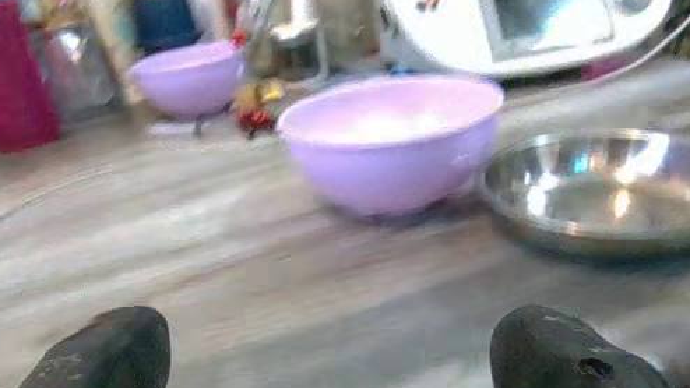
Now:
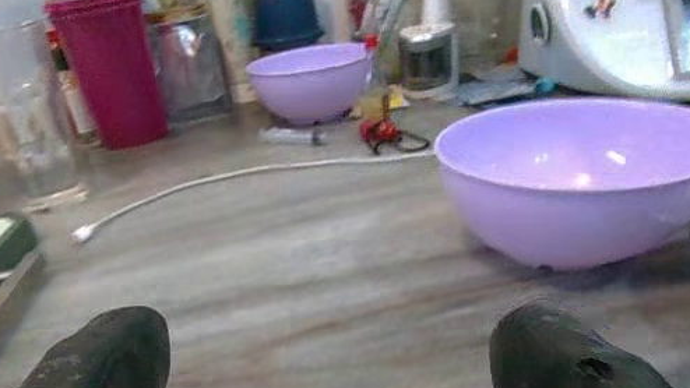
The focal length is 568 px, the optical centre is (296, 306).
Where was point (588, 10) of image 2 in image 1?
[419, 5]
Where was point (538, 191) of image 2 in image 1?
[354, 148]
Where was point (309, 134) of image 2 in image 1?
[192, 126]
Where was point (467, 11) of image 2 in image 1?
[330, 10]
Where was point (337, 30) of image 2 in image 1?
[216, 30]
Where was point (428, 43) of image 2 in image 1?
[296, 39]
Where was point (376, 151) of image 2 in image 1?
[252, 136]
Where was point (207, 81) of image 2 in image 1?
[95, 84]
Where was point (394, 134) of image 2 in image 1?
[267, 121]
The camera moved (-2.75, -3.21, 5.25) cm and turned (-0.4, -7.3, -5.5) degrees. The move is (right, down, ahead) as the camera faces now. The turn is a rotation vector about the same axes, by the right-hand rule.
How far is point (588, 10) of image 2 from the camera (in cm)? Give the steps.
Same point in image 1: (419, 5)
Lens distortion: small
Without the rotation = (419, 5) rotated by (0.4, 7.3, 5.5) degrees = (528, 5)
Shift in x = 528 - 588 = -60 px
Pixels from centre = 528 - 296 = 232 px
Depth = (focal length · move right - pixels from centre · move ahead) / shift = (568 · (-2.75) - 232 · 5.25) / (-60) = (-1562 - 1218) / (-60) = -2780 / (-60) = 46.3 cm
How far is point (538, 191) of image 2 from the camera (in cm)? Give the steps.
Same point in image 1: (354, 148)
Lens distortion: small
Without the rotation = (354, 148) rotated by (0.4, 7.3, 5.5) degrees = (444, 150)
Shift in x = 444 - 538 = -94 px
Pixels from centre = 444 - 296 = 148 px
Depth = (focal length · move right - pixels from centre · move ahead) / shift = (568 · (-2.75) - 148 · 5.25) / (-94) = (-1562 - 777) / (-94) = -2339 / (-94) = 24.9 cm
